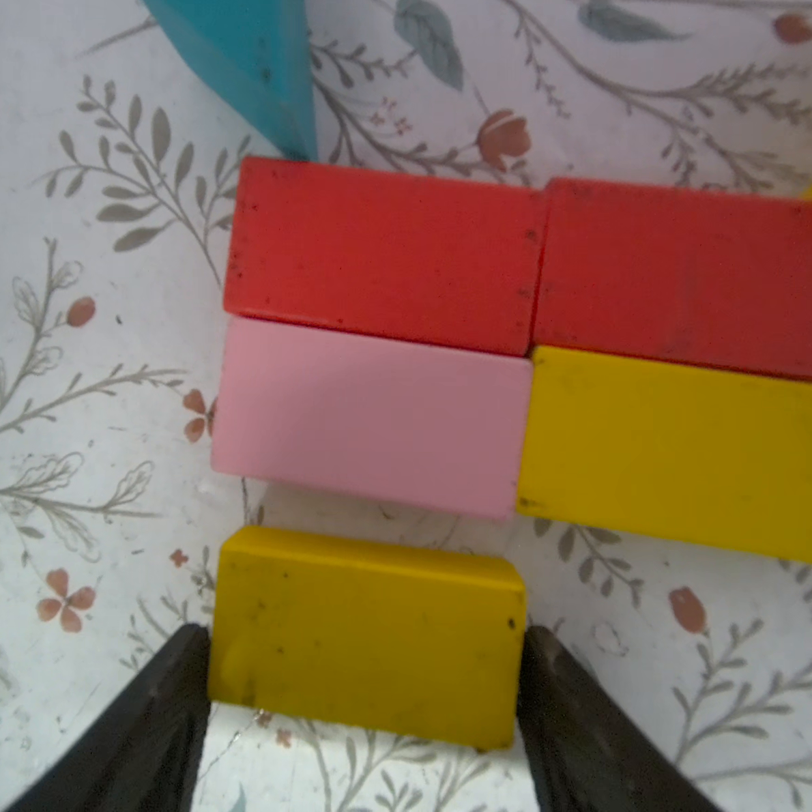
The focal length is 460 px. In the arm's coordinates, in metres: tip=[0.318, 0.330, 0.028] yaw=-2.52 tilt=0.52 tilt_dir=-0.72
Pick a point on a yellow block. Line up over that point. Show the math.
Yellow block: at (362, 634)
Where the gripper would land: (366, 656)
Error right in the image ≈ 0.000 m
Error up in the image ≈ 0.007 m
Image right, in the arm's axes = (cos(yaw), sin(yaw)) = (cos(-2.52), sin(-2.52)) = (-0.813, -0.582)
Image up, in the arm's axes = (-sin(yaw), cos(yaw)) = (0.582, -0.813)
Move = error right * image right + error up * image up = 0.000 * (-0.813, -0.582) + 0.007 * (0.582, -0.813) = (0.004, -0.006) m
Target = tip + move = (0.318, 0.330) + (0.004, -0.006) = (0.322, 0.324) m
Distance to move = sqrt(0.004^2 + (-0.006)^2) = 0.007 m
Lined up already (within 0.02 m)? 0.007 < 0.02, so yes
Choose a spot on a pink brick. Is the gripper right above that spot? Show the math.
Pink brick: at (376, 417)
Where the gripper would land: (366, 656)
Error right in the image ≈ 0.003 m
Error up in the image ≈ 0.046 m
Image right, in the arm's axes = (cos(yaw), sin(yaw)) = (cos(-2.52), sin(-2.52)) = (-0.813, -0.582)
Image up, in the arm's axes = (-sin(yaw), cos(yaw)) = (0.582, -0.813)
Move = error right * image right + error up * image up = 0.003 * (-0.813, -0.582) + 0.046 * (0.582, -0.813) = (0.024, -0.039) m
Target = tip + move = (0.318, 0.330) + (0.024, -0.039) = (0.342, 0.291) m
Distance to move = sqrt(0.024^2 + (-0.039)^2) = 0.046 m
Lined up (within 0.02 m)? 0.046 >= 0.02, so no
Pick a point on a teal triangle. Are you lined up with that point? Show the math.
Teal triangle: at (239, 39)
Where the gripper would land: (366, 656)
Error right in the image ≈ -0.018 m
Error up in the image ≈ 0.105 m
Image right, in the arm's axes = (cos(yaw), sin(yaw)) = (cos(-2.52), sin(-2.52)) = (-0.813, -0.582)
Image up, in the arm's axes = (-sin(yaw), cos(yaw)) = (0.582, -0.813)
Move = error right * image right + error up * image up = -0.018 * (-0.813, -0.582) + 0.105 * (0.582, -0.813) = (0.076, -0.075) m
Target = tip + move = (0.318, 0.330) + (0.076, -0.075) = (0.394, 0.255) m
Distance to move = sqrt(0.076^2 + (-0.075)^2) = 0.107 m
Lined up (within 0.02 m)? 0.107 >= 0.02, so no
